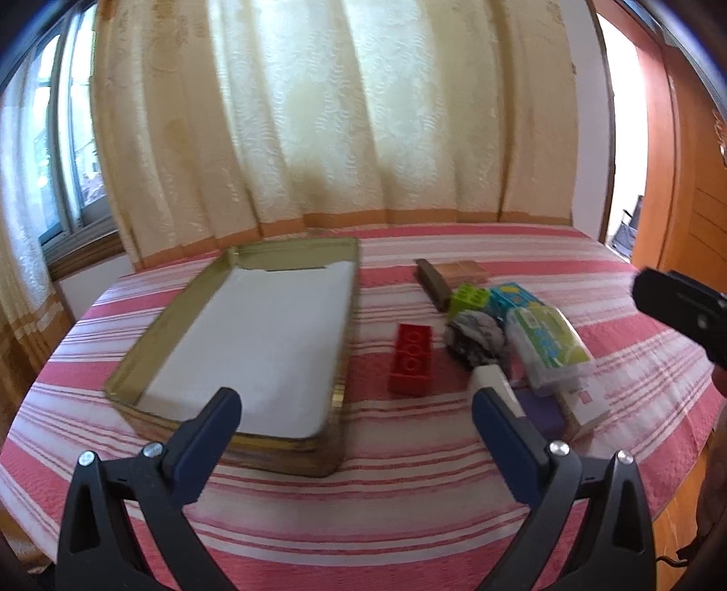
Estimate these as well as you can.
### depth from camera for the gold tin tray seen at column 338, row 400
(Unit: metres)
Approximately 0.156 m.

### For my depth test, please say which of the spot at column 554, row 135 and the green label seen at column 548, row 348 is the farther object.
The spot at column 554, row 135.

### is the green brick seen at column 470, row 296 behind the spot at column 406, row 211 depth-wise
True or false?
False.

### So how far away from us is the brown wooden box seen at column 456, row 272 in this picture, in metres?
Approximately 0.330 m.

### What's the camera's distance to the red brick seen at column 410, row 358, in metres?
Approximately 0.208 m.

### If I'm looking through this camera, how far away is the spot at column 351, row 152, in metres?
Approximately 0.426 m.

### the spot at column 428, row 149 further than 0.3 m from cam
True or false?
True.

### What is the direct line distance between the red brick seen at column 410, row 358 and the gold tin tray seen at column 338, row 400, in metres?
Approximately 0.075 m.

